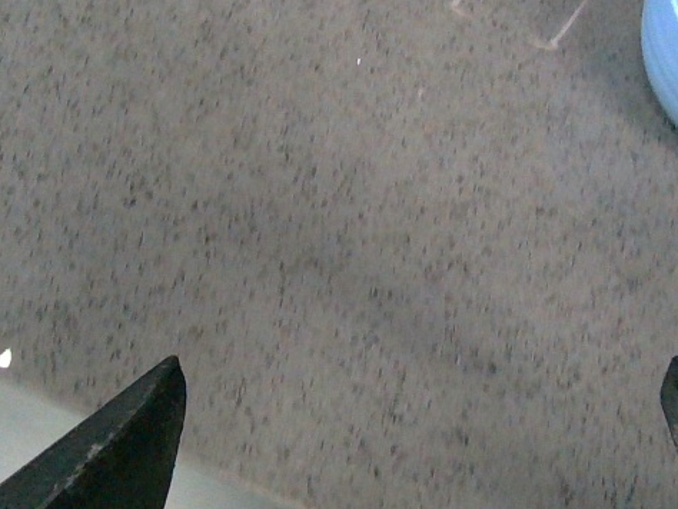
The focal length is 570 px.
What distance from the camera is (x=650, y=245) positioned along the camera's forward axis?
0.734 feet

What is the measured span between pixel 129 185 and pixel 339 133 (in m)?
0.085

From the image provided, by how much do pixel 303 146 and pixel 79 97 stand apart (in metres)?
0.094

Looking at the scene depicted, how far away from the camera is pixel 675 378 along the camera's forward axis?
0.310ft

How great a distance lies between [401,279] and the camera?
0.706 feet

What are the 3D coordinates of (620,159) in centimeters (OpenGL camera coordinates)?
(11.9, 4.0, -23.6)

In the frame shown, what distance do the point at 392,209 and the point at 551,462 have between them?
109 millimetres

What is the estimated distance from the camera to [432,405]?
20.1 cm

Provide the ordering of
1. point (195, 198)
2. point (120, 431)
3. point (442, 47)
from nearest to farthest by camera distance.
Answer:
point (120, 431) → point (195, 198) → point (442, 47)

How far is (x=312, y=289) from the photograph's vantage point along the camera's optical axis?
21.3cm

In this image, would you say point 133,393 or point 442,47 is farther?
point 442,47

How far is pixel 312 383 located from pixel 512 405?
72 millimetres

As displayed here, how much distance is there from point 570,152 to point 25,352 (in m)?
0.223

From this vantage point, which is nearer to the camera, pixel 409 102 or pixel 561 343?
pixel 561 343

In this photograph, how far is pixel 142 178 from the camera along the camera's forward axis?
8.86 inches

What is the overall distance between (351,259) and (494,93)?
0.324 feet

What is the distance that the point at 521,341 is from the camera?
0.687 feet

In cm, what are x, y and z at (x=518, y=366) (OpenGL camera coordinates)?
(6.6, -4.1, -20.6)

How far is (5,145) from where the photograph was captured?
0.747ft

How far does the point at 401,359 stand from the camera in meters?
0.206

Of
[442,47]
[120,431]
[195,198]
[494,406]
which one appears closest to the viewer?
[120,431]

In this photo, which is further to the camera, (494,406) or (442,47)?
(442,47)

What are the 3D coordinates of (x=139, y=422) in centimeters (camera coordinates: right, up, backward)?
(-2.9, -2.4, -8.3)
